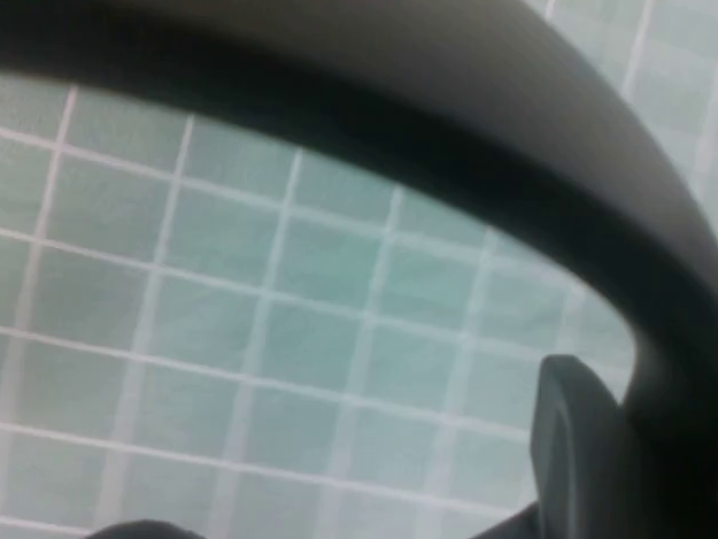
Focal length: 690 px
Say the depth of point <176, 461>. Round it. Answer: 11 in
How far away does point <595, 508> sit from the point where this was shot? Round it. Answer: 3 in
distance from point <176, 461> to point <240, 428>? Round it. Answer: 1 in
